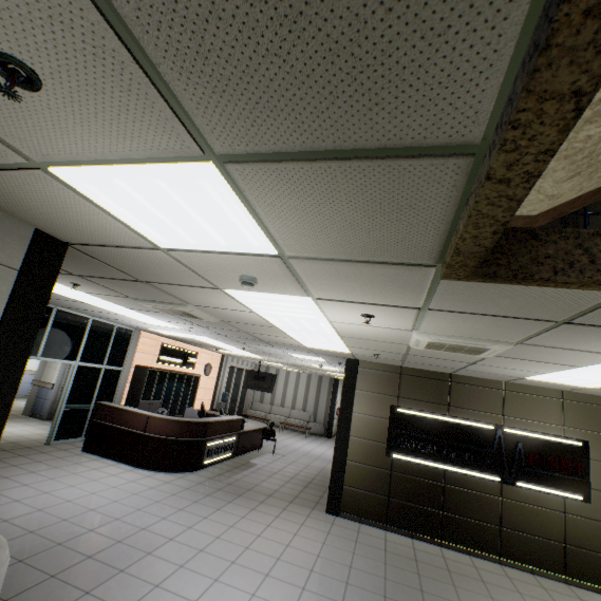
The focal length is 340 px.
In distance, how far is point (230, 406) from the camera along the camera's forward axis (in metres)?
18.1

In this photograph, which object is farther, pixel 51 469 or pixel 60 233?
pixel 51 469

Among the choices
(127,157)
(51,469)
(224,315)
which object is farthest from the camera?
(51,469)

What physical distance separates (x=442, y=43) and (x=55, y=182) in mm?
1934

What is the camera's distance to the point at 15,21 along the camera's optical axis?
0.91m

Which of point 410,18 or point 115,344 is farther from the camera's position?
point 115,344

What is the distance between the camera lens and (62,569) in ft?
12.2

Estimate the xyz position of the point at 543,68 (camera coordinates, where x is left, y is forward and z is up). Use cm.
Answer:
(-52, 75, 50)

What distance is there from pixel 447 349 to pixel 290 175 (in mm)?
3659

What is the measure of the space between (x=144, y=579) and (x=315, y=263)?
426 cm

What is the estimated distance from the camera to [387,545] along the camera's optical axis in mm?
6122

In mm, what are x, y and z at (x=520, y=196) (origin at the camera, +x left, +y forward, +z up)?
(-742, 1178, 352)

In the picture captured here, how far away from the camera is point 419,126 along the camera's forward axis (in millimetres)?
1059

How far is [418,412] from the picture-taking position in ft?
23.8

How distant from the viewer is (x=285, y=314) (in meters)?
4.21

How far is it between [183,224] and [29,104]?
36.4 inches

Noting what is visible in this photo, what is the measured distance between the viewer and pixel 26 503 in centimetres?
503

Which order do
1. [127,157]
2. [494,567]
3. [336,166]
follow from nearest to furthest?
[336,166]
[127,157]
[494,567]

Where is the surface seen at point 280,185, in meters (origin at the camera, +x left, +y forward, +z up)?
(0.09, 1.49, 0.51)

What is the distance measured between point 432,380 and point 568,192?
20.8 feet

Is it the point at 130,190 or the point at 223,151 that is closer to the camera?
the point at 223,151

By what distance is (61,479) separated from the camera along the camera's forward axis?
6194 millimetres

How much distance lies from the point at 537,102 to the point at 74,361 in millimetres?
10249
